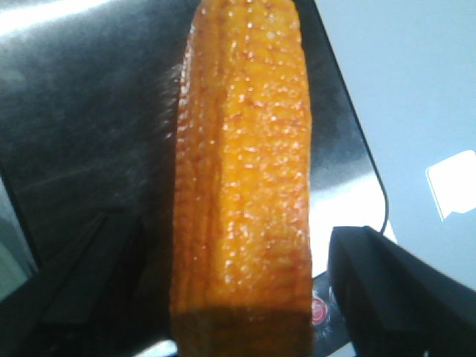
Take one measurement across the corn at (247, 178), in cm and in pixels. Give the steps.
Real size ≈ 3.7 cm
Opposite edges: (175, 178), (307, 178)
Size in pixels = 307 - 175 = 132 px
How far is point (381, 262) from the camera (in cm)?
9.1
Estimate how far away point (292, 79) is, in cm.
10.7
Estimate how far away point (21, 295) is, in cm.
7.4
